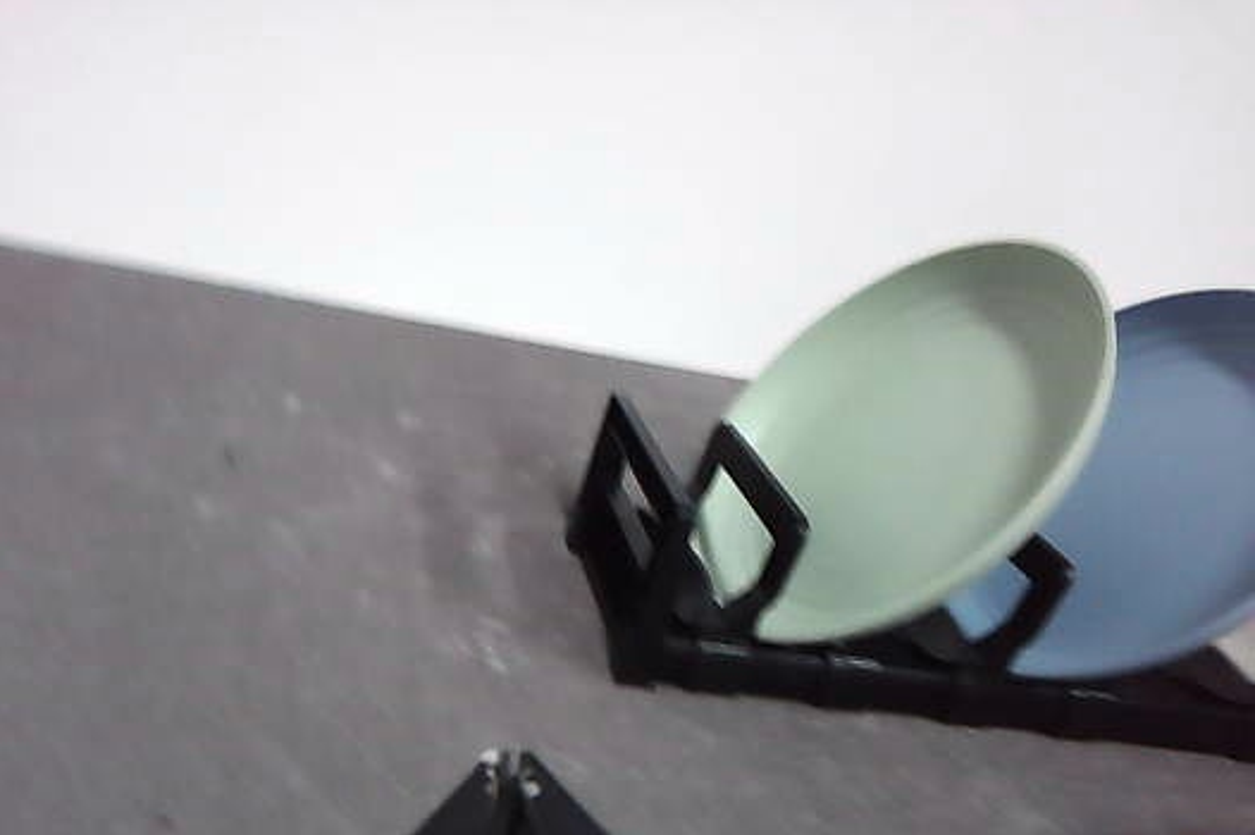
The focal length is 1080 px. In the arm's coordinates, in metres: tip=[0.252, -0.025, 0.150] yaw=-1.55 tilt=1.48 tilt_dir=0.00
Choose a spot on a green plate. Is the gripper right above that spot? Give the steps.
Green plate: at (929, 421)
Where the gripper would land: below the picture
Gap right in the picture ≈ 0.191 m
Gap up in the picture ≈ 0.341 m
Picture right, in the arm's axes = (cos(yaw), sin(yaw)) = (cos(-1.55), sin(-1.55)) = (0.021, -1.000)
Picture up, in the arm's axes = (-sin(yaw), cos(yaw)) = (1.000, 0.021)
Move = gap right × picture right + gap up × picture up = 0.191 × (0.021, -1.000) + 0.341 × (1.000, 0.021) = (0.345, -0.184) m
New position = tip + move = (0.252, -0.025) + (0.345, -0.184) = (0.597, -0.209) m
Distance to move = √(0.345² + (-0.184)²) = 0.391 m
Lined up (within 0.02 m)? 0.391 ≥ 0.02, so no
